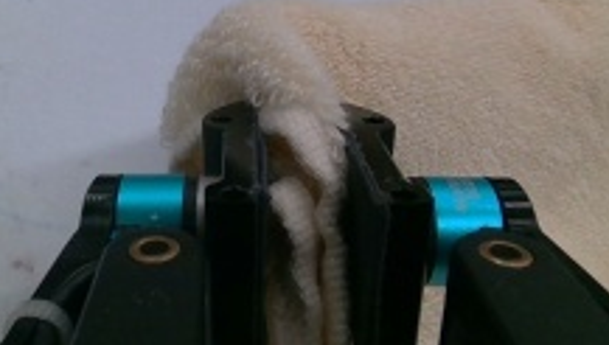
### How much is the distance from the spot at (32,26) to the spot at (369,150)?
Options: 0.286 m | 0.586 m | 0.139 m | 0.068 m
0.139 m

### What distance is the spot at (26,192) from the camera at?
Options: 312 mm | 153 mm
153 mm

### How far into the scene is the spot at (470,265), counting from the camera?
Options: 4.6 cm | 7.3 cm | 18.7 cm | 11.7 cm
7.3 cm

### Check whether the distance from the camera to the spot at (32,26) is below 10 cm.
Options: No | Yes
No

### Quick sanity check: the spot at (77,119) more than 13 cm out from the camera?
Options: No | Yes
Yes

